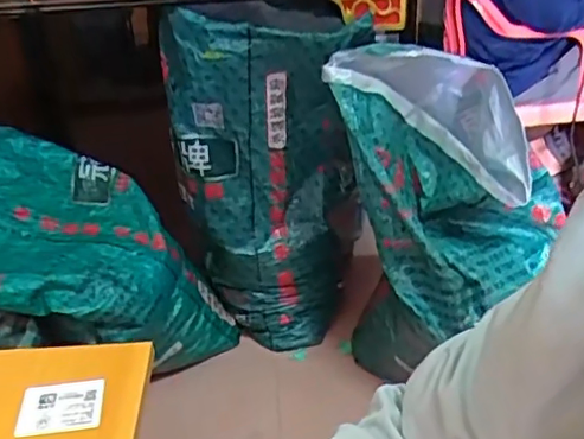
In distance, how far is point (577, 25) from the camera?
121.2 cm

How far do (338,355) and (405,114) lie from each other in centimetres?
45.6

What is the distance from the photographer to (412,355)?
3.505 ft

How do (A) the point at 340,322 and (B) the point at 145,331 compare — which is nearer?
(B) the point at 145,331

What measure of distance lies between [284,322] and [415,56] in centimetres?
53.5

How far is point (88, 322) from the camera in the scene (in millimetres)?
1059

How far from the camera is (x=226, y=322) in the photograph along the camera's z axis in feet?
4.220

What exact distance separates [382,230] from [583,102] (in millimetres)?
595

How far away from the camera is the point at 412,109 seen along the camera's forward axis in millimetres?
1036

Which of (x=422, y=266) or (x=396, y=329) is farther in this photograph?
(x=396, y=329)

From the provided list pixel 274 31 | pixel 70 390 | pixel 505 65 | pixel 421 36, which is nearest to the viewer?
pixel 70 390

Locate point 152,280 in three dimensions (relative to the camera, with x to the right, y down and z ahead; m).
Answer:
(-0.227, 0.099, 1.092)

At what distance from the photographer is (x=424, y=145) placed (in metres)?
1.054

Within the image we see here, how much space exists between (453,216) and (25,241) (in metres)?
0.706

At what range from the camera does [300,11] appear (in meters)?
1.018

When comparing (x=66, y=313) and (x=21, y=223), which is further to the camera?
(x=21, y=223)

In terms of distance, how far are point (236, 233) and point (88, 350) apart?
0.631 metres

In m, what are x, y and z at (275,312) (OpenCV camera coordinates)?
(-0.031, 0.173, 1.250)

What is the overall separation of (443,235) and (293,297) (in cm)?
33.3

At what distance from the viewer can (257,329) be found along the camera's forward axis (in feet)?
4.158

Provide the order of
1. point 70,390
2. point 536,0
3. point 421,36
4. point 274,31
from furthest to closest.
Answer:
point 536,0 → point 421,36 → point 274,31 → point 70,390

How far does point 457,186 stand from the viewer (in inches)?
39.73

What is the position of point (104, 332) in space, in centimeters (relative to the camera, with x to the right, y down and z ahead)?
(-30.4, 18.4, 108.8)
